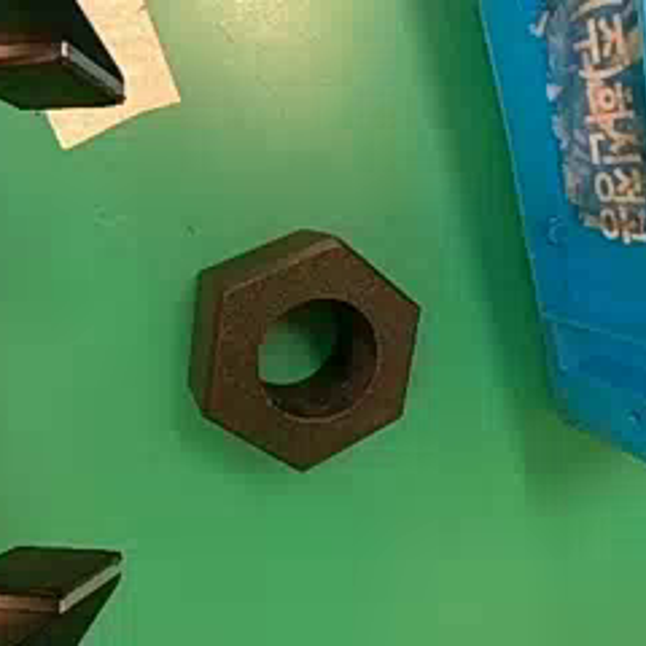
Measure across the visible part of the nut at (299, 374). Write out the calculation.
True span ≈ 9.4 cm
Endpoints: (289, 463), (315, 233)
Span in the image = √((315 − 289)² + (463 − 233)²) = 231 px
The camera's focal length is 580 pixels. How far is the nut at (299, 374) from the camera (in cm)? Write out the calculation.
Distance from the camera = focal length × true span / span in the image = 580 × 9.4 / 231 = 23.6 cm
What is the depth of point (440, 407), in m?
0.328
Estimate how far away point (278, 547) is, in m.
0.300
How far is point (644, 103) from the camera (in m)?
0.237
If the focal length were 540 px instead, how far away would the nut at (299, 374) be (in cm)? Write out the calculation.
Distance from the camera = focal length × true span / span in the image = 540 × 9.4 / 231 = 22.0 cm
